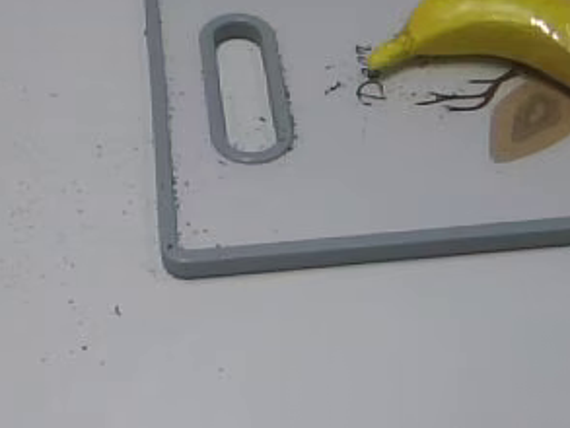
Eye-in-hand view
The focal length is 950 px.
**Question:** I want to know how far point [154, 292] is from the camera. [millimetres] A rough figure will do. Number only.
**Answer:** 410

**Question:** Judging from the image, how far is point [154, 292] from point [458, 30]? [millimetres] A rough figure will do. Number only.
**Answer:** 204

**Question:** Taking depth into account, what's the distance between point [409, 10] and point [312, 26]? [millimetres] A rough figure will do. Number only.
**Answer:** 55

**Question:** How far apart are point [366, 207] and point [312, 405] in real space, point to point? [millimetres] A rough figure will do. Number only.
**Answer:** 104

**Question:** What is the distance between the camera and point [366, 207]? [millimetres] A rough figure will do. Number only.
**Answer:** 435

